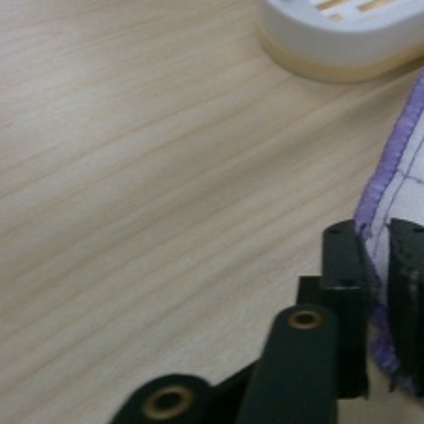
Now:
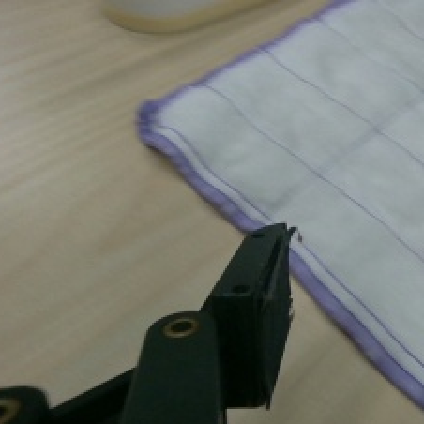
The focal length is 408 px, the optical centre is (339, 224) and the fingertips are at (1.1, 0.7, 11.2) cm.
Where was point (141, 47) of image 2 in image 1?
[318, 103]
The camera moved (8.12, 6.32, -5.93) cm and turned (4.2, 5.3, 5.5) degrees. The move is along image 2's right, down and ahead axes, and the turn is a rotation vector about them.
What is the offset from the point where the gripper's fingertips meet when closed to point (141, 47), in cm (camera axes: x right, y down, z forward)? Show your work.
Same point in image 1: (318, 103)
Lens distortion: small
Corrected for the turn = (318, 103) rotated by (-4.2, -5.3, -5.5) degrees = (271, 138)
Shift in x = 271 - 141 = 130 px
Pixels from centre = 271 - 339 = -68 px
Depth = (focal length · move right - pixels from centre · move ahead) / shift = (408 · 8.12 - (-68) · (-5.93)) / 130 = (3312.96 - 403.24) / 130 = 2909.72 / 130 = 22.4 cm
Right of the camera ≈ -11.0 cm
Down from the camera ≈ -9.8 cm
Offset = (right, down, depth) - fingertips = (-11.0, -9.8, 22.4) - (1.1, 0.7, 11.2) = (-12.1, -10.5, 11.2) cm
Between the fingers? no
